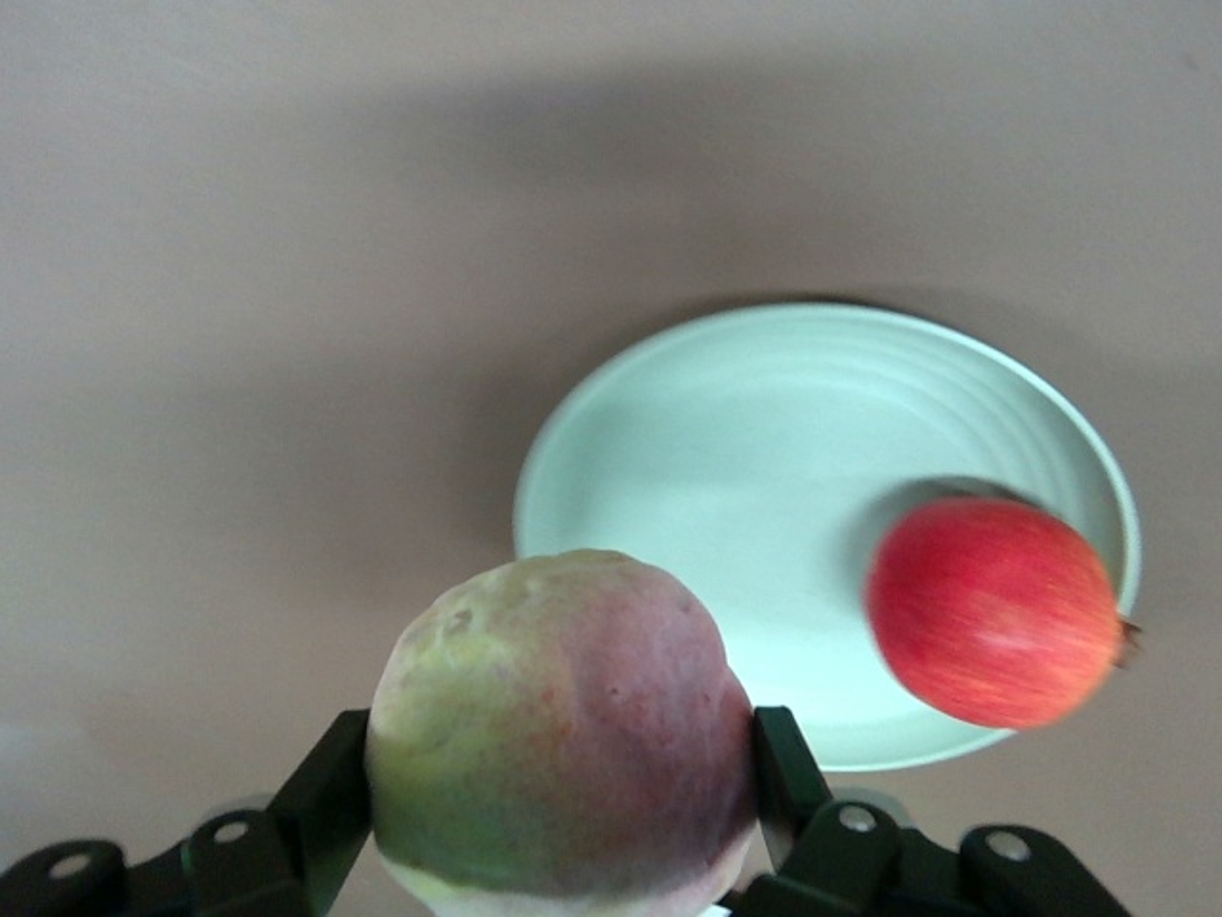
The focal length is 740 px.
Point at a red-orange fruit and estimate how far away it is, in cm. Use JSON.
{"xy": [993, 610], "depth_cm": 22.3}
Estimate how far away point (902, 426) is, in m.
0.260
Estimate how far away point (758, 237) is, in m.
0.242
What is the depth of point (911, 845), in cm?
10.7
